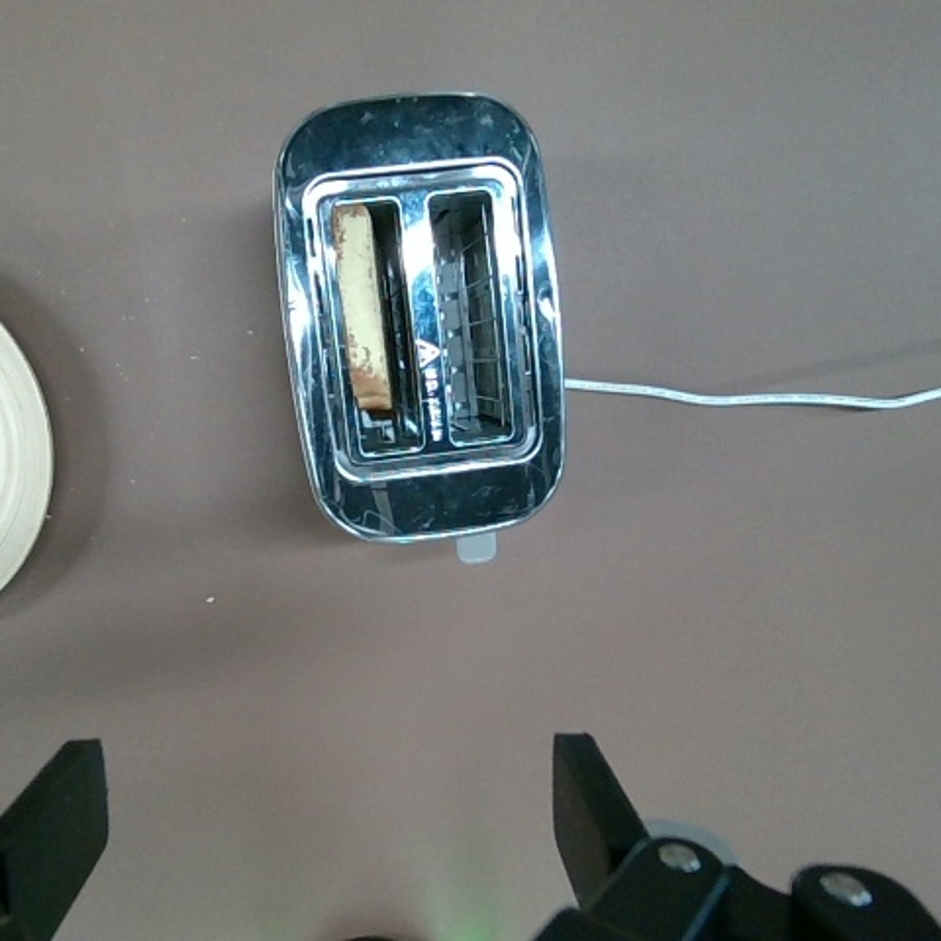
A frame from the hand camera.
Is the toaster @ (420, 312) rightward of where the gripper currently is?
Yes
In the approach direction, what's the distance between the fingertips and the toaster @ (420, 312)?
About 27.4 centimeters along the axis.
